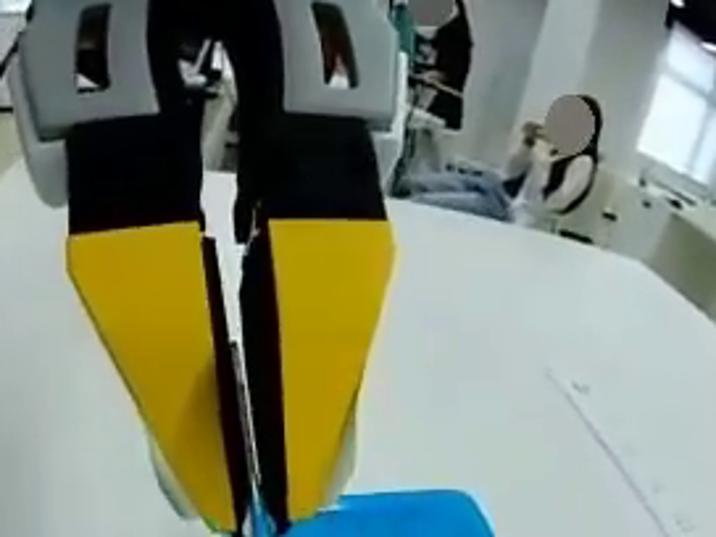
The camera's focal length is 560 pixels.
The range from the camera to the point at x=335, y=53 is 11 centimeters.
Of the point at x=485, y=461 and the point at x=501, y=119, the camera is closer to the point at x=485, y=461.
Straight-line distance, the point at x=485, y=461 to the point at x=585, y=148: 211 centimeters.
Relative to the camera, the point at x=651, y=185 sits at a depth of 334 centimeters.
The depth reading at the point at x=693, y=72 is 465 centimeters.
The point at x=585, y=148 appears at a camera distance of 217 centimeters.
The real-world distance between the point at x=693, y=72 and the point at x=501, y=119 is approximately 223 centimeters.
